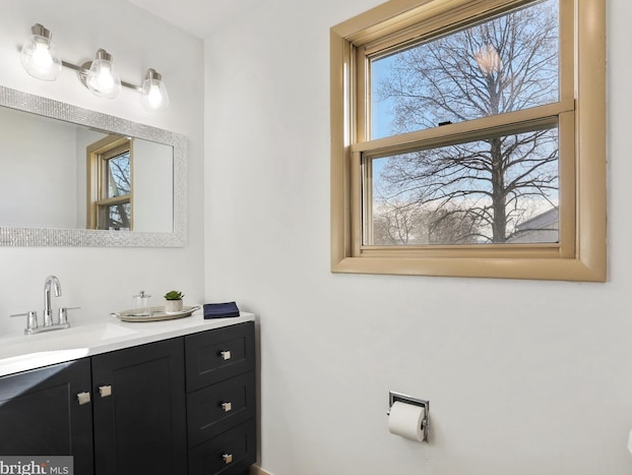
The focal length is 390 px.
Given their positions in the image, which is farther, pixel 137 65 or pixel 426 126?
pixel 137 65

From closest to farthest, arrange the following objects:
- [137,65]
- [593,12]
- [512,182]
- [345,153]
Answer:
1. [593,12]
2. [512,182]
3. [345,153]
4. [137,65]

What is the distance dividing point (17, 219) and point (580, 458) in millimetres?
2119

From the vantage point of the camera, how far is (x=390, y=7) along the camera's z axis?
4.97ft

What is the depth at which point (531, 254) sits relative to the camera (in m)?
1.26

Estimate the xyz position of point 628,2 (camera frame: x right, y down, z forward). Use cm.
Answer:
(86, -65, 107)

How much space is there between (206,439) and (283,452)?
0.39 metres

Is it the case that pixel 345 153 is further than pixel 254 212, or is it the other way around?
pixel 254 212

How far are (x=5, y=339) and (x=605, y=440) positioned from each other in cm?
203

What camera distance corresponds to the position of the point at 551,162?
1265 millimetres

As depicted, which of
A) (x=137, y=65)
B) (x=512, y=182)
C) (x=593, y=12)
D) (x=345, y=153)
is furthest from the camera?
(x=137, y=65)

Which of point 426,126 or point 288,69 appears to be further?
point 288,69

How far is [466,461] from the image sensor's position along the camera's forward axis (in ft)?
4.38

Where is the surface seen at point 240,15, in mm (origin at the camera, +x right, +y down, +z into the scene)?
(-396, -1160, 2046)

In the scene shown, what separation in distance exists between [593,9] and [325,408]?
1.70m

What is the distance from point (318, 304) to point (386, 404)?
489 mm

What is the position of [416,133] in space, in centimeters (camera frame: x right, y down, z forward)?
(39, -40, 151)

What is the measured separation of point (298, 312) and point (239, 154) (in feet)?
2.92

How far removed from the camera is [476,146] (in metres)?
1.41

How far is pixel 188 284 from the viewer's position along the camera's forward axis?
2154 mm

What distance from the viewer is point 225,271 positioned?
2127mm

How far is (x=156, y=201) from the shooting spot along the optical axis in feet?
6.56

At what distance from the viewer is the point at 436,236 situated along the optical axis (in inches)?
59.1
